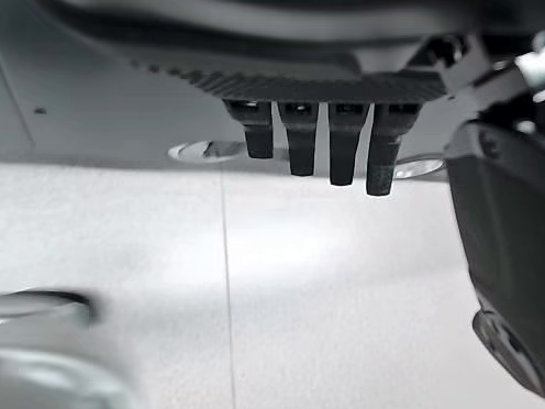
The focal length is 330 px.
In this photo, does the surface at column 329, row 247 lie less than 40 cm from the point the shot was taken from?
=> no
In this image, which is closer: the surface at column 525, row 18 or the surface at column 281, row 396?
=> the surface at column 525, row 18
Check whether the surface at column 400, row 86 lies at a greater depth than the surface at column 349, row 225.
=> no
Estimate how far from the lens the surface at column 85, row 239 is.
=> roughly 51.3 cm
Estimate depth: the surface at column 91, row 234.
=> roughly 51.8 cm
